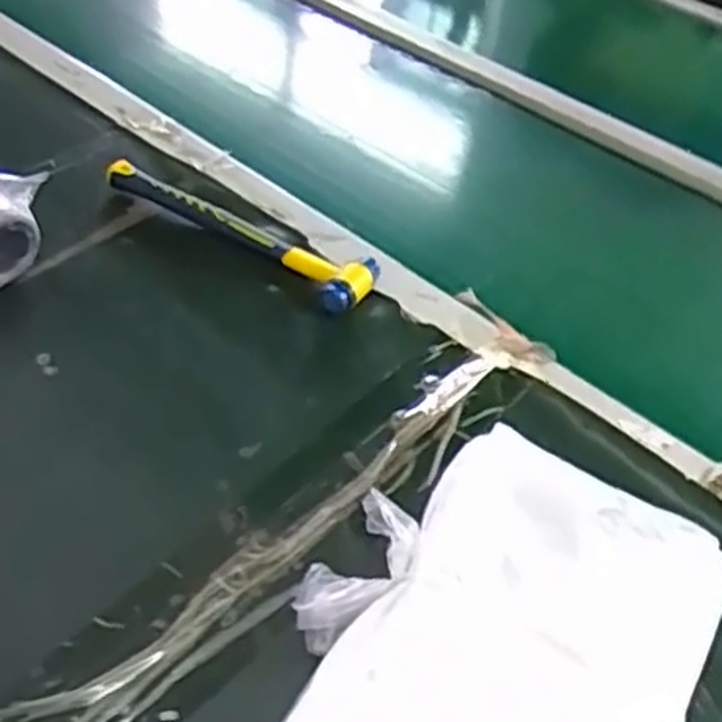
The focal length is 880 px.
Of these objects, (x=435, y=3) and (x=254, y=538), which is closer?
(x=254, y=538)

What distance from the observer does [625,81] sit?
5.764 feet

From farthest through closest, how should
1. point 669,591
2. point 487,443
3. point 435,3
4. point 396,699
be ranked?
point 435,3 → point 487,443 → point 669,591 → point 396,699

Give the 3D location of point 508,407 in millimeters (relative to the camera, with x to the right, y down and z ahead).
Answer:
(97, 30, 594)

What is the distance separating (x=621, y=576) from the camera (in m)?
0.46

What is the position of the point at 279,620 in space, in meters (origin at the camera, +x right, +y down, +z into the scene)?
(-0.045, 0.141, 0.484)

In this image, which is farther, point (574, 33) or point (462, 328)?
point (574, 33)

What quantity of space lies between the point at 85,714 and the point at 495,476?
0.24 meters

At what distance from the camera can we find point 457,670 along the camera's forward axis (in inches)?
16.42

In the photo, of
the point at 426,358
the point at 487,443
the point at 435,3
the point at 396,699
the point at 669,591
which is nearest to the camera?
the point at 396,699

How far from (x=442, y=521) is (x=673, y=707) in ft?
0.45

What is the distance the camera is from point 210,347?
2.026 feet

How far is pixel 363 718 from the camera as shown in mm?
405

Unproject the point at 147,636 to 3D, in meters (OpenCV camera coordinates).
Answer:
(-0.114, 0.146, 0.470)

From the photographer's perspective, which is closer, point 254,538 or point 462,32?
point 254,538

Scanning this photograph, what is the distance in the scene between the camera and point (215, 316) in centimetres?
63.7

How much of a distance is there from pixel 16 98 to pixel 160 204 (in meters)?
0.26

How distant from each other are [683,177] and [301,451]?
526 mm

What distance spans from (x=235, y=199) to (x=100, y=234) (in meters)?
0.12

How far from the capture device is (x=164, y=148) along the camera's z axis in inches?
30.68

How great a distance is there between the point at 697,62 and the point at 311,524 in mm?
1438

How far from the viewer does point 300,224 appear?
0.71 m

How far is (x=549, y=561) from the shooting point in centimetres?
45.2
